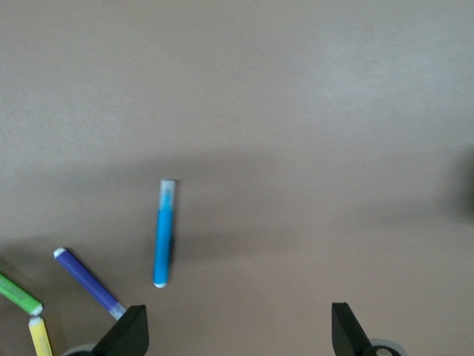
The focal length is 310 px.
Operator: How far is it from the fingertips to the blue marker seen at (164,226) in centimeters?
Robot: about 22.6 centimetres
